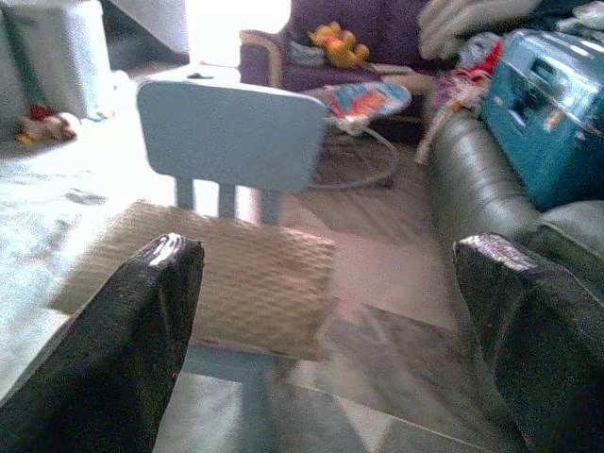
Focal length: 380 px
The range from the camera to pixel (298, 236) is 0.77 meters.
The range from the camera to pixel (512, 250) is 0.09 meters.
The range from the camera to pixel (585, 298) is 0.07 meters.
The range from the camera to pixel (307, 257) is 0.72 meters.
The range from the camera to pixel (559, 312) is 0.07 meters.
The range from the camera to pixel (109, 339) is 0.06 meters.
